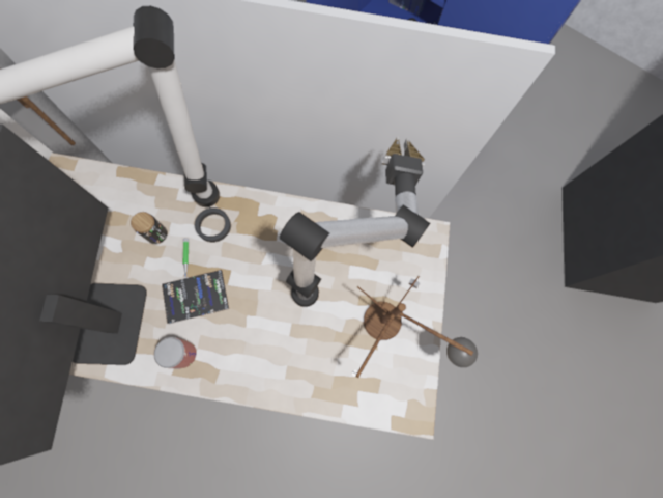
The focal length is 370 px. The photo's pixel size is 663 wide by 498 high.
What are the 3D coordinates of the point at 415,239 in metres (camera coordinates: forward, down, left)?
(0.719, -0.019, -0.162)

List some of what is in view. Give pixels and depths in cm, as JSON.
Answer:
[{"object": "monitor", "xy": [30, 302], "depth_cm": 73.6}, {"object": "jar", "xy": [148, 227], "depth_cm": 100.8}, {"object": "can", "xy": [174, 353], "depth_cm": 91.4}]

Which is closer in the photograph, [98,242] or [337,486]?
[98,242]

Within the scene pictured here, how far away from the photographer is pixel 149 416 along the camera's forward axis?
168.1 cm

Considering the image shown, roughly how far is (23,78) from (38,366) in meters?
0.552

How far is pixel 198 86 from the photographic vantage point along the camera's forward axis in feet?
3.234

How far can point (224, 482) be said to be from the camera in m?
1.616

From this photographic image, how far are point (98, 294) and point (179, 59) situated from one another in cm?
66.5

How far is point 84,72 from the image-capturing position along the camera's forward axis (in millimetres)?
632

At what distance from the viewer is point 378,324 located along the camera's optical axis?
1053 mm

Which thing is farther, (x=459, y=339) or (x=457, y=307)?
(x=457, y=307)

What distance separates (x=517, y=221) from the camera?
2058 mm

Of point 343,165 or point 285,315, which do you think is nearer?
point 285,315

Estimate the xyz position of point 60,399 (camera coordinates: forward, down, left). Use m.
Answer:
(0.837, 0.337, 0.606)

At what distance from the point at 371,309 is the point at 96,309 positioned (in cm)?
70.4

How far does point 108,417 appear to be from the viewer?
167.2 centimetres

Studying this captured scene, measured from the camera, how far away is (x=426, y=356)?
104.6 cm

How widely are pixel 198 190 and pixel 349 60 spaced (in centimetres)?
53.6
